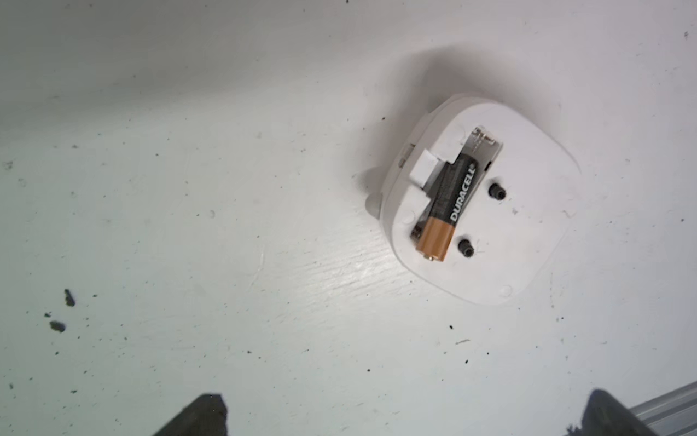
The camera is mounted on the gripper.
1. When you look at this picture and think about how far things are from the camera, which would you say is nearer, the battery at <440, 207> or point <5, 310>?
Pretty sure it's the battery at <440, 207>.
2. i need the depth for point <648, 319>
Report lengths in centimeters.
Approximately 25 cm.
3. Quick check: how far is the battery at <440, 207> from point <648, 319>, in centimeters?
Roughly 22 cm in a straight line.
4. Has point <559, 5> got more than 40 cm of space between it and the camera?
nope
